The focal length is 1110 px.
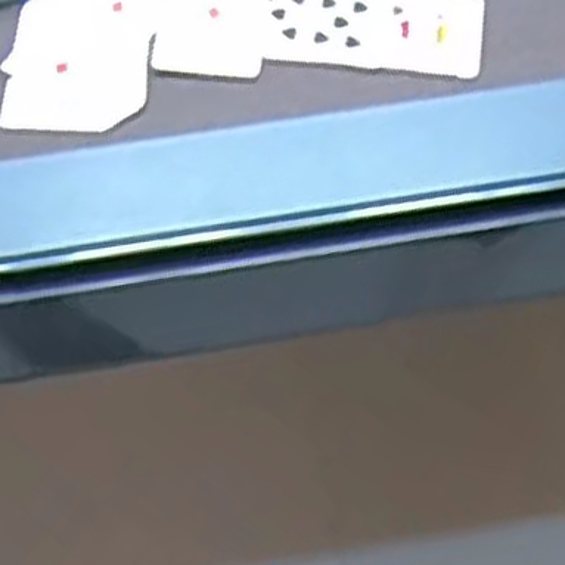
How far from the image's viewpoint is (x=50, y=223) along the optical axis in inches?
22.22

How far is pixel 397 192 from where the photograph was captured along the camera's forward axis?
573 mm

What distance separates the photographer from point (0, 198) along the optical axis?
0.570 metres

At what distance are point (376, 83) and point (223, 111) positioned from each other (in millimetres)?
84

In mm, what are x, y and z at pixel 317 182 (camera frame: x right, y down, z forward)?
(18, -51, 568)

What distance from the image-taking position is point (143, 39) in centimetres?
61.6

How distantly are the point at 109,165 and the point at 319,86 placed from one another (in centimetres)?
12.5

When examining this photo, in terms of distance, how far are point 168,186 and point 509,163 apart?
0.576 feet

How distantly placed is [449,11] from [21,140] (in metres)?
0.248

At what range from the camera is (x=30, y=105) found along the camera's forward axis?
59.6 cm

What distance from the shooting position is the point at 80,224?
0.563m

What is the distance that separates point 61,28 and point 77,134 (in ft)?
0.246

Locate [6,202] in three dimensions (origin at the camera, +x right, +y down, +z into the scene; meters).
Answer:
(-0.142, -0.041, 0.569)

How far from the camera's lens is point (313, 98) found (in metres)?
0.607

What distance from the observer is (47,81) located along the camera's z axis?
0.605 metres

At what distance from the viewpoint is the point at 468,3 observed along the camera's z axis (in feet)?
2.072

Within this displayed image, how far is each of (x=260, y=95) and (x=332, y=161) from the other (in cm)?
6.6

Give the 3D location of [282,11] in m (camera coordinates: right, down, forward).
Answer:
(0.000, -0.152, 0.634)
